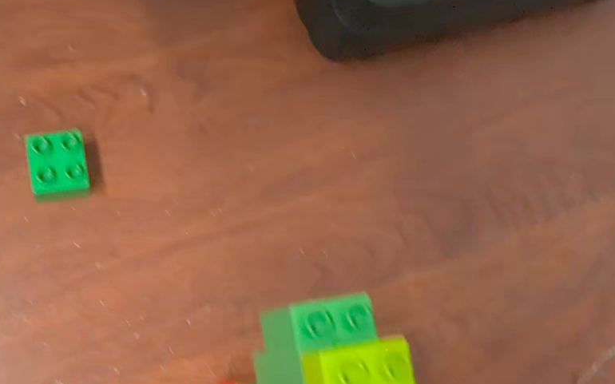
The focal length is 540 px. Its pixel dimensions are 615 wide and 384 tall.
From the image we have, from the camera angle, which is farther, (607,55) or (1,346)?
(607,55)

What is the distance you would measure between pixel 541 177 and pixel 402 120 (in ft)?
0.369

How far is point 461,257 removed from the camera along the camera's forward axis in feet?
1.290

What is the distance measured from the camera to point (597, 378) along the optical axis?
1.355 ft

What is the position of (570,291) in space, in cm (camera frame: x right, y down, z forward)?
(17.7, 6.9, 42.2)

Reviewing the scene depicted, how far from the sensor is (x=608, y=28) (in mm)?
494

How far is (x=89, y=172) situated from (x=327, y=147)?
0.511 ft

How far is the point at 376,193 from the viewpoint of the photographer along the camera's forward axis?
379mm

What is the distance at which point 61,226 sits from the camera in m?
0.292

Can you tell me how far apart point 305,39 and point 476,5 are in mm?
104

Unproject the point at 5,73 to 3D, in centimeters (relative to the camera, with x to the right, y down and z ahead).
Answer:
(-18.0, -6.7, 30.1)

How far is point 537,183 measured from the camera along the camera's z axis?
432 millimetres

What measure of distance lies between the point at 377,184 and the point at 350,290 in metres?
0.070

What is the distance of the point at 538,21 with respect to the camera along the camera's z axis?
0.468 meters

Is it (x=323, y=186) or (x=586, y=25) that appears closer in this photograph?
(x=323, y=186)

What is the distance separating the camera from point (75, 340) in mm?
280

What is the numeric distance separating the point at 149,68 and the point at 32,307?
0.511 feet

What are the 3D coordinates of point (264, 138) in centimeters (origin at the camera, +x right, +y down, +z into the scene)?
(-3.1, -3.1, 35.6)

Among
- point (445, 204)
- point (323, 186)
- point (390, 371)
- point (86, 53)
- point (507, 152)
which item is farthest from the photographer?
point (507, 152)

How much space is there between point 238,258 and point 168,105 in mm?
99

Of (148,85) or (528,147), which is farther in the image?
(528,147)

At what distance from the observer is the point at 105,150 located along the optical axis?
314mm

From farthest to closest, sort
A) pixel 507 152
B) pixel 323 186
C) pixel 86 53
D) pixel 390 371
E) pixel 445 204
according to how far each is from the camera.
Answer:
pixel 507 152
pixel 445 204
pixel 323 186
pixel 86 53
pixel 390 371
